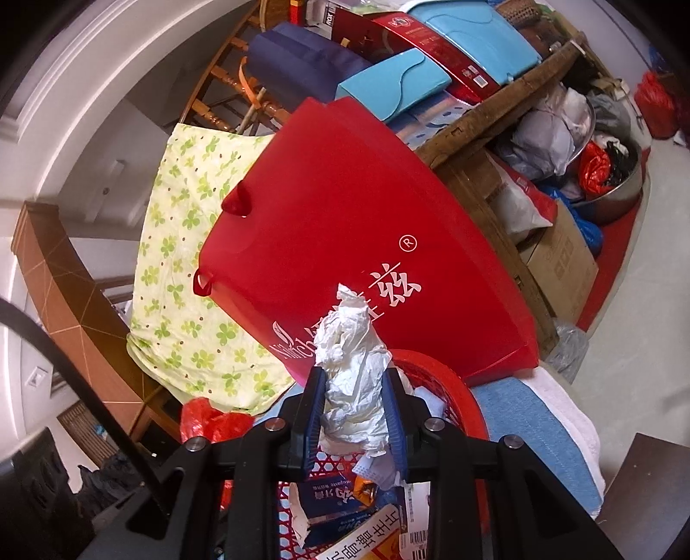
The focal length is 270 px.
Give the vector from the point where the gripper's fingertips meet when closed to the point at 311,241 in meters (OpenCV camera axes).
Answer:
(-0.032, -0.086, 0.083)

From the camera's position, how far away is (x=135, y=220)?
2652mm

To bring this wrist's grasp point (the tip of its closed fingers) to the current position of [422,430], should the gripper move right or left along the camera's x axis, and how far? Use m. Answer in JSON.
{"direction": "right", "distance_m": 0.022}

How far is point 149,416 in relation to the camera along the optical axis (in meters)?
0.99

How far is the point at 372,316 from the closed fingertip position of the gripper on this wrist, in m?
0.12

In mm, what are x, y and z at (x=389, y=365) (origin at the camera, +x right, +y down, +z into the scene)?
(20, 32, 127)

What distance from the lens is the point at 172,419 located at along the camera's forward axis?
1.06m

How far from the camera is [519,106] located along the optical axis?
396 millimetres

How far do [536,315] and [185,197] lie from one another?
1.53 metres

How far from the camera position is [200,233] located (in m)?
1.12

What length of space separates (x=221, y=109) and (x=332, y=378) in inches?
188.57

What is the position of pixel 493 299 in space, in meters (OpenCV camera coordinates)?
(0.126, -0.002, 0.206)

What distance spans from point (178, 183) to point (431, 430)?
1540 mm

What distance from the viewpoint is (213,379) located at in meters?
1.10

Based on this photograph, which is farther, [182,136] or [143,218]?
[143,218]

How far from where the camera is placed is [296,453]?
6.8cm

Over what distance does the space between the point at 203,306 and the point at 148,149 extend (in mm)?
2555

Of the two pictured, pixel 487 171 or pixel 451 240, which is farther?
pixel 487 171

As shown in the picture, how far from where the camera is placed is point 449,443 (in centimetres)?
6.6

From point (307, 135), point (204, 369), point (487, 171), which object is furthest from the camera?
point (204, 369)

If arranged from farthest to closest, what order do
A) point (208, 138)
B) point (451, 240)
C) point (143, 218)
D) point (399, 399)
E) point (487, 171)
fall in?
1. point (143, 218)
2. point (208, 138)
3. point (487, 171)
4. point (451, 240)
5. point (399, 399)

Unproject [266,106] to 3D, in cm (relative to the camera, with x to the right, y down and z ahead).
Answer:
(-47.5, -111.3, 114.0)

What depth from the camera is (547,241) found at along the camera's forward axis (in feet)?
1.77

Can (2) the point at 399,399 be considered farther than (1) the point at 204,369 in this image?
No

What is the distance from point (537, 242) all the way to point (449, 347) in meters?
0.52

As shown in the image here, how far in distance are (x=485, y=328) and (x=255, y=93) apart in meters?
1.68

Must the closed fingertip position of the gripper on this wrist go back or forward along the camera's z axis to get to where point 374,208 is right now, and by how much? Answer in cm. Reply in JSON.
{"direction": "forward", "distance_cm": 6.0}
